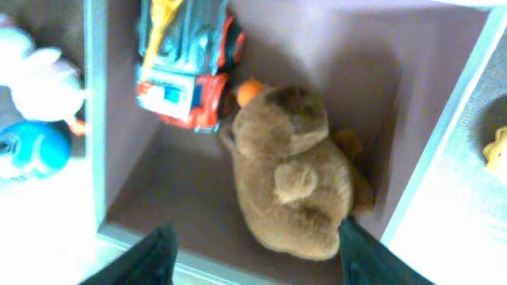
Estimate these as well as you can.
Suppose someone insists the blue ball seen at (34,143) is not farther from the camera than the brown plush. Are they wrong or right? Wrong
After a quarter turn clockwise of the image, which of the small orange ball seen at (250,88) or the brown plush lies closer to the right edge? The small orange ball
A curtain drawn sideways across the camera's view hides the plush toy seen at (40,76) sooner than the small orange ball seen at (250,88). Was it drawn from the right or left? Left
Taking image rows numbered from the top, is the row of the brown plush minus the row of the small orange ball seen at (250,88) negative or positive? Positive
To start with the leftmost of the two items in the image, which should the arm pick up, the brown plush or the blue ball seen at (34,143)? The blue ball
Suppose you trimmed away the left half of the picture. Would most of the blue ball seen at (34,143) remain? No
